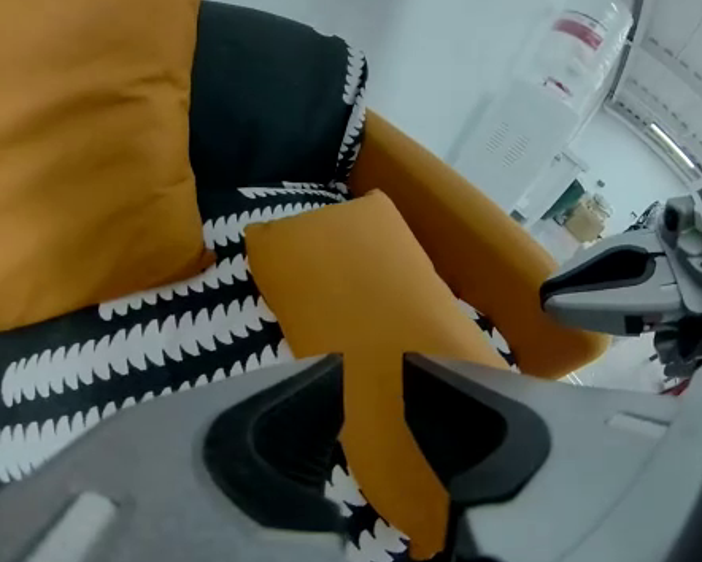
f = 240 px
Operator: How far from the camera would you say the spot at (567, 215) is? Tell me briefly.
Robot: Its depth is about 266.5 cm.
Operator: Give me the depth of the spot at (212, 340). Tell me briefly.
Robot: Approximately 22.3 cm.
Operator: which one is more distant the spot at (364, 294) or the spot at (569, 230)
Tell me briefly.
Robot: The more distant is the spot at (569, 230).
Operator: distance camera the spot at (159, 138)
Tell me briefly.
Robot: Depth: 15.9 cm.
Operator: Estimate how far the spot at (212, 340) lies from the spot at (364, 294) in the physical scene. Tell me briefly.
Robot: I get 15.8 cm.
Operator: How far away from the viewer does the spot at (407, 253) sit? Tell me briefly.
Robot: Approximately 22.0 cm.
Operator: Guess how far the spot at (200, 64) is from the lens. Tell me briefly.
Robot: 20.3 cm.
